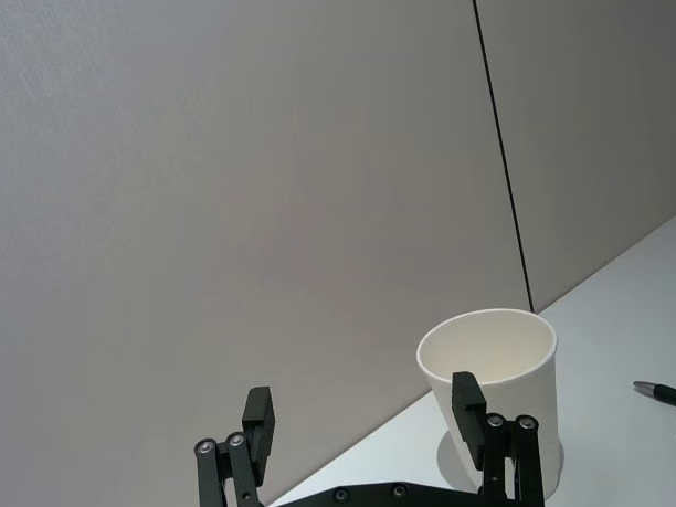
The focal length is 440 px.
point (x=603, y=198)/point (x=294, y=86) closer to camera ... Point (x=294, y=86)
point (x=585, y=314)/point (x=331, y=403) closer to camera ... Point (x=331, y=403)
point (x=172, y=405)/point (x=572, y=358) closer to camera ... Point (x=172, y=405)
